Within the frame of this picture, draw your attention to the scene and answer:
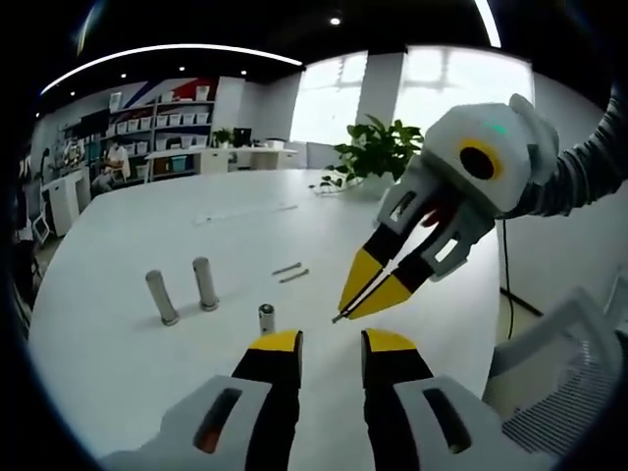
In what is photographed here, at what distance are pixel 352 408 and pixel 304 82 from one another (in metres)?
4.945

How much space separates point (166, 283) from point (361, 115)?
10.483 feet

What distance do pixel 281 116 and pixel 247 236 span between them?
4.962m

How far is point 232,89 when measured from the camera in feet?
12.835

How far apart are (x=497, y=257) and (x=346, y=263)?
567mm

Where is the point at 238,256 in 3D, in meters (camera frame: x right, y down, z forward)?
(-0.148, 0.027, 0.328)

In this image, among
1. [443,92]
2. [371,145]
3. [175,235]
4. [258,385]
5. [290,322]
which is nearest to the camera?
[258,385]

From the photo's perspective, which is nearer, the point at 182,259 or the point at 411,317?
the point at 411,317

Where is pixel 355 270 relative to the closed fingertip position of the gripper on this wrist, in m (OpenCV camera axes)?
(0.017, -0.038, 0.027)

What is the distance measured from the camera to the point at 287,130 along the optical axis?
4167 mm

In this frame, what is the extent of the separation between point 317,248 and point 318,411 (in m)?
0.293

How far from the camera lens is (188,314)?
0.198 m

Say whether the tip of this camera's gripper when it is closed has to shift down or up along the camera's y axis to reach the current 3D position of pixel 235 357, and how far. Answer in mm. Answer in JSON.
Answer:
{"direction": "down", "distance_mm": 58}

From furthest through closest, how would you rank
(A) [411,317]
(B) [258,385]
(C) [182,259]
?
(C) [182,259] > (A) [411,317] > (B) [258,385]

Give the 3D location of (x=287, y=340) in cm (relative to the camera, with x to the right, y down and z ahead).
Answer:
(-1.9, 4.8, 9.2)

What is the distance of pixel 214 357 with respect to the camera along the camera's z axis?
16.1 cm

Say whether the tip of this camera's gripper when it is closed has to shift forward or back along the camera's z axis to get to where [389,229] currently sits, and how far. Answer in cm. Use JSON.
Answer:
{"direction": "forward", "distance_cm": 2.5}

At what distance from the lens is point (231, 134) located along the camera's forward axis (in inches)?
109.54

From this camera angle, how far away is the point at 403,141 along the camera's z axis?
742 millimetres

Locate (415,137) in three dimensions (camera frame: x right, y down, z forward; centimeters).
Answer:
(36.9, -42.7, 73.4)

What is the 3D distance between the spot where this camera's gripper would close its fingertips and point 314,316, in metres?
0.135

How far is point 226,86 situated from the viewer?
3.771m

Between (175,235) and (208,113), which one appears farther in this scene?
(208,113)

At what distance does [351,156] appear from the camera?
0.808m

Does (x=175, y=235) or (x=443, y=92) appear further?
(x=443, y=92)

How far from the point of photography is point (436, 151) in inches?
4.35

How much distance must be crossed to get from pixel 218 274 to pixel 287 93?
5.156m
